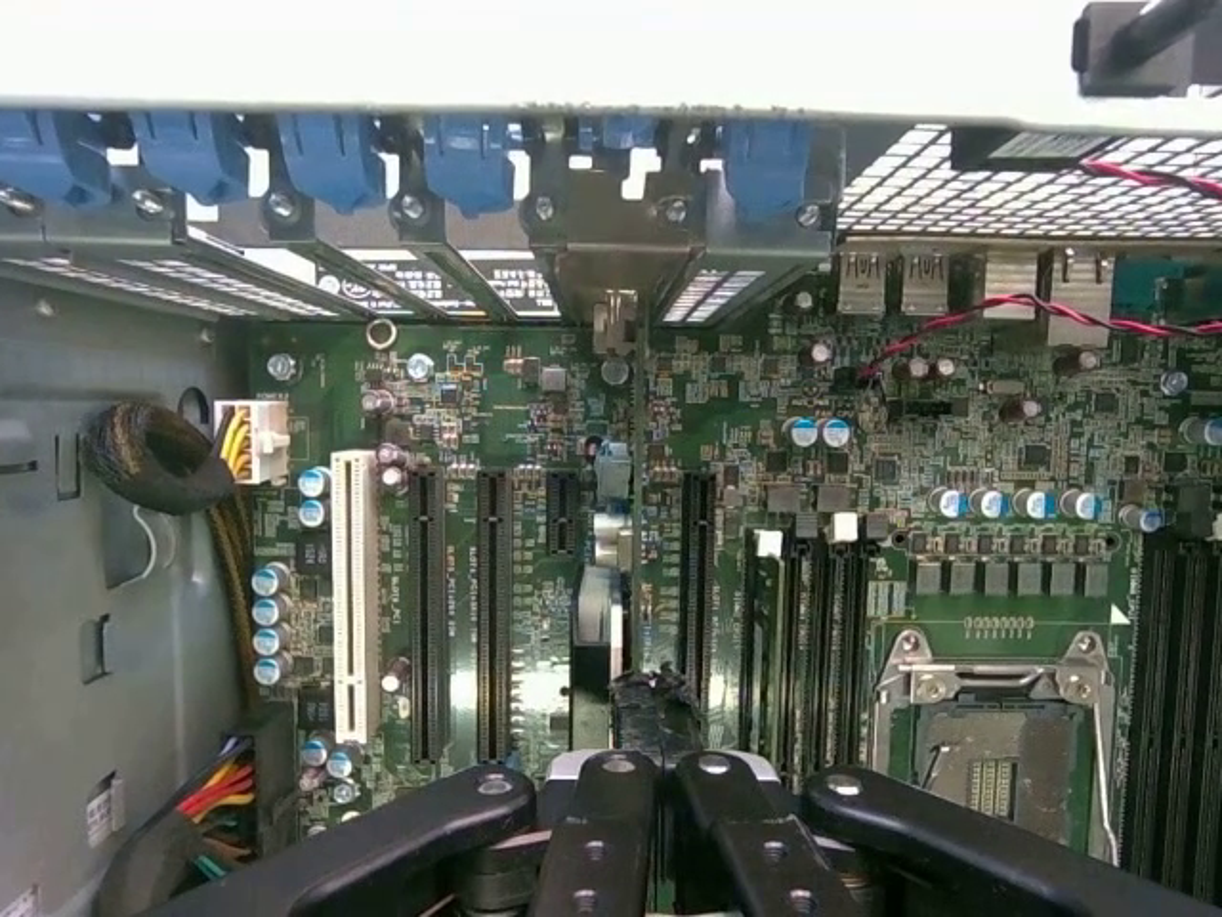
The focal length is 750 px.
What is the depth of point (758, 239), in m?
0.117
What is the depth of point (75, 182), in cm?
10.6
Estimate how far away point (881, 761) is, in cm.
23.4
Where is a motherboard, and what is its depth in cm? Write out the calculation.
Pixel: (881, 562)
Edges: (257, 549), (1142, 578)
Size in the image = √((1142 − 257)² + (578 − 549)²) = 885 px
Real size ≈ 27.3 cm
Distance = focal length × real size ÷ size in the image = 750 × 27.3 ÷ 885 = 23.1 cm
